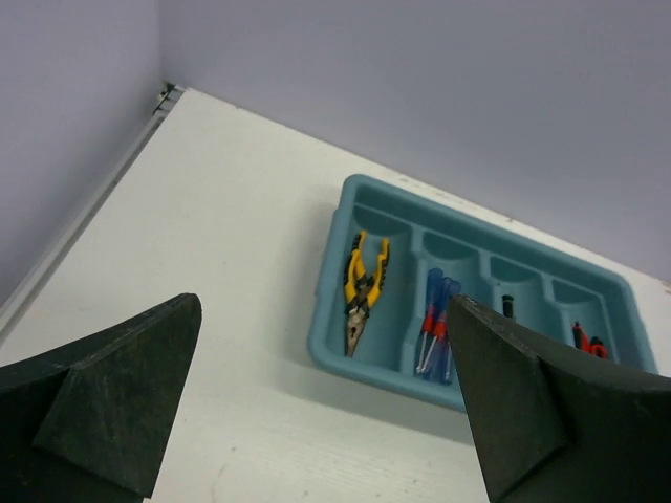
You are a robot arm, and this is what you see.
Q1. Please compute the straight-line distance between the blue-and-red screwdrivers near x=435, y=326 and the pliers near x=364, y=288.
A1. around 0.112 m

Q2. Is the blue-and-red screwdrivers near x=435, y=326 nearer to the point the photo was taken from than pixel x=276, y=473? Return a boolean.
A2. false

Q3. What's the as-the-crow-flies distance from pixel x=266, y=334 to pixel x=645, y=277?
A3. around 0.776 m

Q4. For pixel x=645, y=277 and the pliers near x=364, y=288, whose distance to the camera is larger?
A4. pixel x=645, y=277

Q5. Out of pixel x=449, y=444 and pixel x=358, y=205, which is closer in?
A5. pixel x=449, y=444

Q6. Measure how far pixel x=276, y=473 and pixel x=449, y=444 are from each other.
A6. around 0.221 m

